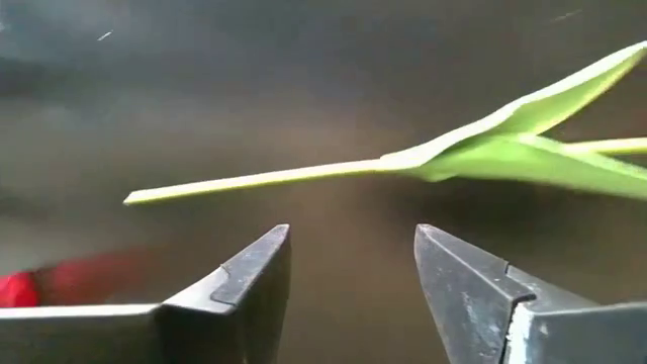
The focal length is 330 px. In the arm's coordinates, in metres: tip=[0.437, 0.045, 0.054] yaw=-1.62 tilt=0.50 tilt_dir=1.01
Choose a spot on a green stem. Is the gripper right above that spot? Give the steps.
Green stem: pixel (360, 167)
Where the gripper would land: (400, 208)
Gap right in the image ≈ -0.020 m
Gap up in the image ≈ 0.019 m
Image right, in the arm's axes = (cos(yaw), sin(yaw)) = (cos(-1.62), sin(-1.62)) = (-0.049, -0.999)
Image up, in the arm's axes = (-sin(yaw), cos(yaw)) = (0.999, -0.049)
Move = gap right × image right + gap up × image up = -0.020 × (-0.049, -0.999) + 0.019 × (0.999, -0.049) = (0.020, 0.019) m
New position = tip + move = (0.437, 0.045) + (0.020, 0.019) = (0.457, 0.064) m
Distance to move = √(0.020² + 0.019²) = 0.028 m
Lined up (within 0.02 m)? 0.028 ≥ 0.02, so no
